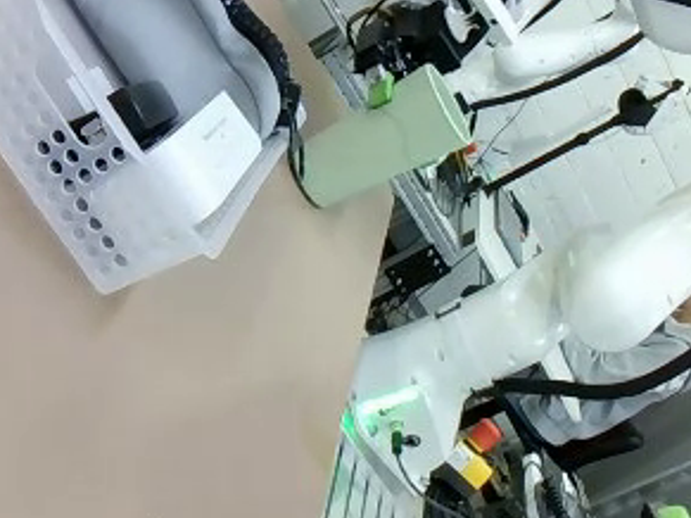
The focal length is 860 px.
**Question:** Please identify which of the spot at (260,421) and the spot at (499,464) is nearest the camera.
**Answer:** The spot at (260,421)

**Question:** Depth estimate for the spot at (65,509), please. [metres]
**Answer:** 0.360 m

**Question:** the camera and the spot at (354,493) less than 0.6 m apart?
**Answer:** No

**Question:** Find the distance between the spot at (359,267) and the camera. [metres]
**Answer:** 0.873 m

